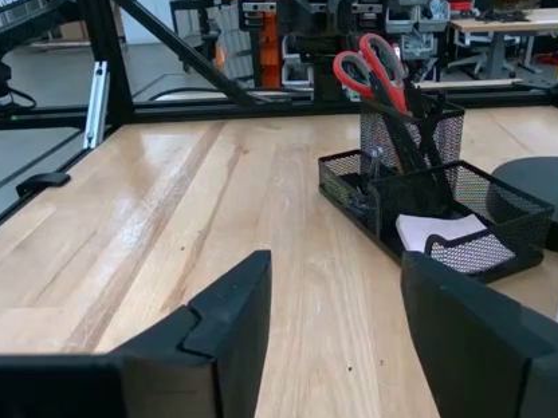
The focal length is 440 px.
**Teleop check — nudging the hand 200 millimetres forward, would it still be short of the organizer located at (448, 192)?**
Yes

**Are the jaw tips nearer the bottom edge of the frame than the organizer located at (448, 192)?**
Yes

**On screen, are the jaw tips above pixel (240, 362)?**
Yes

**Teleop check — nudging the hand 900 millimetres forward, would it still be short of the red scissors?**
No

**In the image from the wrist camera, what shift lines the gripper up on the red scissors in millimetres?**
71 millimetres to the right; 23 millimetres up

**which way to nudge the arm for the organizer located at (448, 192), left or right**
Right

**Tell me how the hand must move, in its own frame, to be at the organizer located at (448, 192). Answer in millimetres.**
135 millimetres to the right; 88 millimetres down; 288 millimetres forward

